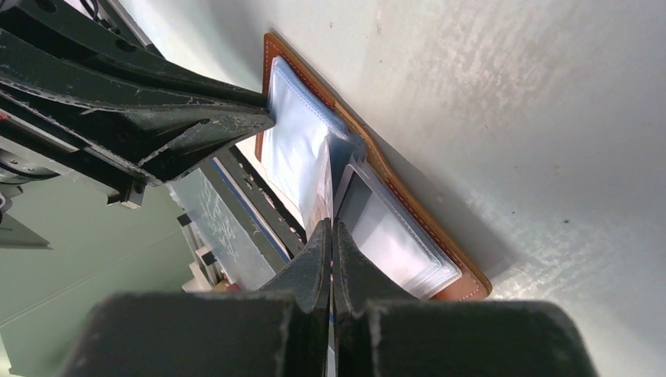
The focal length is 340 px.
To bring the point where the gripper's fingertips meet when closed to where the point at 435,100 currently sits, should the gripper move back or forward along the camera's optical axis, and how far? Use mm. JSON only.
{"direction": "back", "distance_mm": 36}

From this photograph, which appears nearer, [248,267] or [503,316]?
[503,316]

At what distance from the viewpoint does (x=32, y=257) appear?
1355mm

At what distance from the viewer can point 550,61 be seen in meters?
0.082

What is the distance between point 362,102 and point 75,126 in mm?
135

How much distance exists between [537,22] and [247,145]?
0.231 metres

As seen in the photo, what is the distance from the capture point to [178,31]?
283 mm

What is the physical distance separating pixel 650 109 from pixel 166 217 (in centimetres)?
185.1

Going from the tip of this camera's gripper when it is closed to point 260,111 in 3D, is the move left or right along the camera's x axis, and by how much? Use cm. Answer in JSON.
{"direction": "left", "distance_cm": 4.0}

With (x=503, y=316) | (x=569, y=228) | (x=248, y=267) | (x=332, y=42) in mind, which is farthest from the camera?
(x=248, y=267)

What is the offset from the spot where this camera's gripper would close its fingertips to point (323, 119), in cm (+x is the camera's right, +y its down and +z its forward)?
(-0.4, -4.8, 0.6)

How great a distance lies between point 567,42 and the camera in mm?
77

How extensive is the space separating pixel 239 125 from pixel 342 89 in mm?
68

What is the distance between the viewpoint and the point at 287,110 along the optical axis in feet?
0.582

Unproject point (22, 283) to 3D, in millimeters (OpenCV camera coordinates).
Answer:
(-1288, 391, 1377)

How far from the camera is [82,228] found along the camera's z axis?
1.433 meters

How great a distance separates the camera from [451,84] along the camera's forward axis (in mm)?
106

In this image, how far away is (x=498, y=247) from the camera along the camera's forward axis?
0.396 ft

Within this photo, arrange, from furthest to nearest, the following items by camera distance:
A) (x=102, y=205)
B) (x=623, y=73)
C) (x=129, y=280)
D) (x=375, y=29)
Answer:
(x=129, y=280)
(x=102, y=205)
(x=375, y=29)
(x=623, y=73)

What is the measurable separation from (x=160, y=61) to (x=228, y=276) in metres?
0.658

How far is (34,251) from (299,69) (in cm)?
171.4

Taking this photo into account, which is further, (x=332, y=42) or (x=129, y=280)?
(x=129, y=280)

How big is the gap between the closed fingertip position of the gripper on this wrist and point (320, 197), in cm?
3.1

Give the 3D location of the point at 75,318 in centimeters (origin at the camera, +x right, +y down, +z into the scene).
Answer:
(-125.1, 62.5, 161.0)

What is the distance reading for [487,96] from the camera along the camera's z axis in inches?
3.87

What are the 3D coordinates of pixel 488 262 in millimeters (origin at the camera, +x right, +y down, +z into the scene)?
(58, 28, 128)

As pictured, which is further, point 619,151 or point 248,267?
point 248,267
